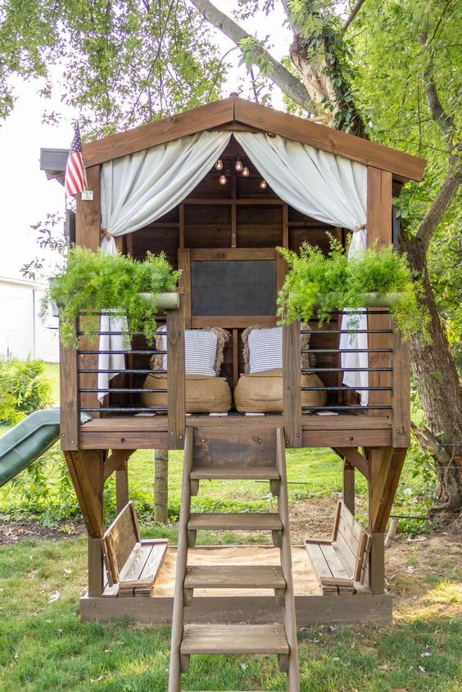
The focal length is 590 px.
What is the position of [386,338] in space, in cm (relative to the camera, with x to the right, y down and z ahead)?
(114, -6, 431)

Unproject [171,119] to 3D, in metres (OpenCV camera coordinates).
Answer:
(-0.44, -1.69, 4.46)

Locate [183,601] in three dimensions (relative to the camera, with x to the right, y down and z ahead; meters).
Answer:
(-0.26, 1.39, 3.17)

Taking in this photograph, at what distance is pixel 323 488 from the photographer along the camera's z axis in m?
9.04

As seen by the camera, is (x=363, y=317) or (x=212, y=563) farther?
(x=212, y=563)

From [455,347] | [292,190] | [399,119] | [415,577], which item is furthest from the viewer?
[455,347]

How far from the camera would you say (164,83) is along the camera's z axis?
26.7 ft

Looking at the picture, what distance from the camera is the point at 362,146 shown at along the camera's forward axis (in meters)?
4.41

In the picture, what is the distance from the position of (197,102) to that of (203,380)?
529cm

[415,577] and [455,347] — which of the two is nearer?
[415,577]

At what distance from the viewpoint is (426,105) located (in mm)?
7986

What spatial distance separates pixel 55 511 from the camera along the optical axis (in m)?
7.34

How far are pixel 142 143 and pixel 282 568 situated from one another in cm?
316

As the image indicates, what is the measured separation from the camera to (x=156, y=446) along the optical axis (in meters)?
3.97

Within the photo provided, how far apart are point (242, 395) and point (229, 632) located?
7.04 ft

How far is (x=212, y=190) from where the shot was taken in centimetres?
653

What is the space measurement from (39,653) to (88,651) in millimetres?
316

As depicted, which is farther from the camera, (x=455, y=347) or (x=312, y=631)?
(x=455, y=347)

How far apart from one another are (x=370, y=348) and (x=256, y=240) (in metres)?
2.54

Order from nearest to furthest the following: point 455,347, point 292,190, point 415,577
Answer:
point 292,190 < point 415,577 < point 455,347

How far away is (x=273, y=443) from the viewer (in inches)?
159

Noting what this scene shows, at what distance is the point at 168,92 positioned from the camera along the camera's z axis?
824 cm

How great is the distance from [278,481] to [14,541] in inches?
162
